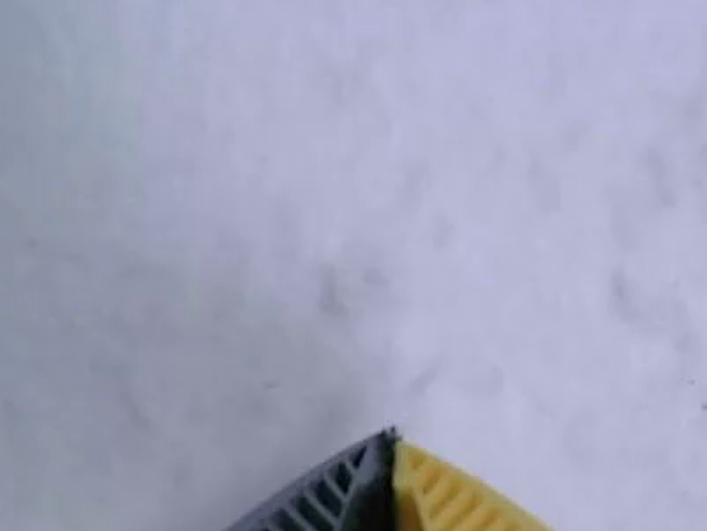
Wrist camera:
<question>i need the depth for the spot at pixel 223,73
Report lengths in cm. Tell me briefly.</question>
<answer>14.8 centimeters or so.</answer>
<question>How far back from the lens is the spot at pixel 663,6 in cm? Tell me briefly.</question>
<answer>Around 13.8 centimeters.</answer>
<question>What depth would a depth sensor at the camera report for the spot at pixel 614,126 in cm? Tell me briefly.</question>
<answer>13.8 centimeters or so.</answer>
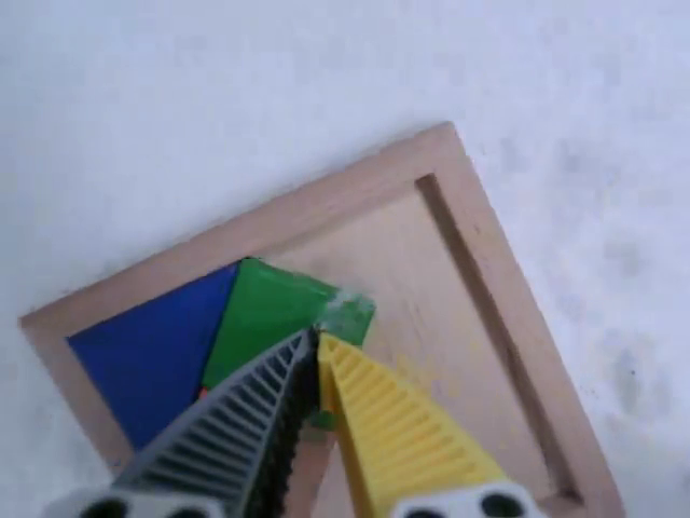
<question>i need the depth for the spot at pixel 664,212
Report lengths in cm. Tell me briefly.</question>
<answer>12.9 centimeters or so.</answer>
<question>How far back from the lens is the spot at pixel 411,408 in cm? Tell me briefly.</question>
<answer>Around 9.9 centimeters.</answer>
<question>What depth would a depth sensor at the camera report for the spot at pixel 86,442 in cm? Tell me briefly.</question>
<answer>13.9 centimeters or so.</answer>
